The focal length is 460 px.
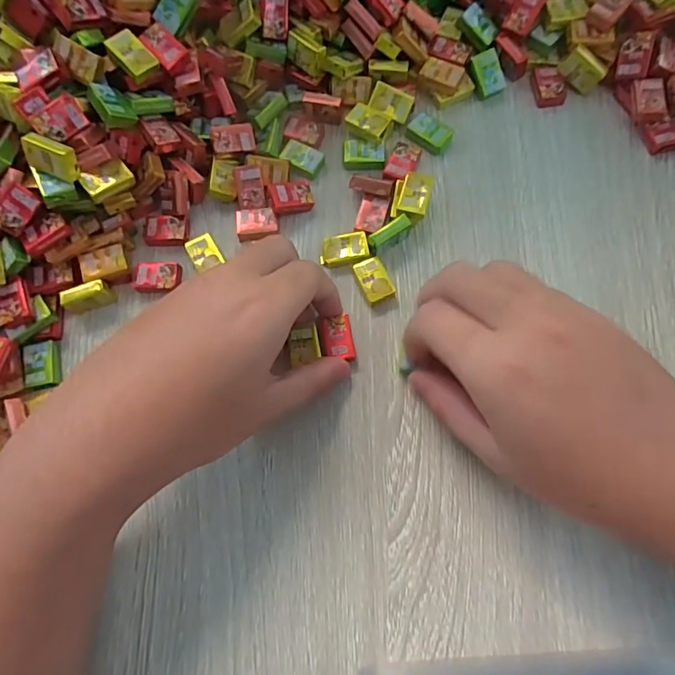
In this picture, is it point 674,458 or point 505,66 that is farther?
point 505,66

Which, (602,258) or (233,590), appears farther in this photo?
(602,258)

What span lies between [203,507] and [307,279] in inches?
5.22

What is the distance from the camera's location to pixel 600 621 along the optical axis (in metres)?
0.218

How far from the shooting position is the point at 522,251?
271mm

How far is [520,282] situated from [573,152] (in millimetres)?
140

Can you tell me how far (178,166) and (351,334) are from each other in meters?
0.148

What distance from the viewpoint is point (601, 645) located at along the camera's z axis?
21.6cm

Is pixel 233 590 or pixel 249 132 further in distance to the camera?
pixel 249 132

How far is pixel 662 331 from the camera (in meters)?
0.254

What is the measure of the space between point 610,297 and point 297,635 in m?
0.244

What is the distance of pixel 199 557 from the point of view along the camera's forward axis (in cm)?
23.9

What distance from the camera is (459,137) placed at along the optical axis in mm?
297

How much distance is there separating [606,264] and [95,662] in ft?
1.118

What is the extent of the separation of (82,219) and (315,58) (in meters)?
0.172

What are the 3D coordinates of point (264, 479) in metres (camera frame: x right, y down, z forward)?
(-0.039, 0.075, 0.247)

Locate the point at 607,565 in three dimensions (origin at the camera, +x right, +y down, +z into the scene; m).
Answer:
(0.130, 0.110, 0.224)

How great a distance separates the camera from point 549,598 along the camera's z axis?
22.2cm

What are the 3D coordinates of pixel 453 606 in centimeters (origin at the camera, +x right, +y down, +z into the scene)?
(5.6, 13.0, 22.4)

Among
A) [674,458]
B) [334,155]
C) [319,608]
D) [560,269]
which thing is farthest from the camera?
[334,155]

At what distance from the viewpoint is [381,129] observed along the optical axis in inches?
11.07

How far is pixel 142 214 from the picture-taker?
0.291 meters

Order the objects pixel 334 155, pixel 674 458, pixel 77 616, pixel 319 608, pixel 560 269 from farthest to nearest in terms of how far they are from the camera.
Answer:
pixel 334 155, pixel 560 269, pixel 319 608, pixel 77 616, pixel 674 458
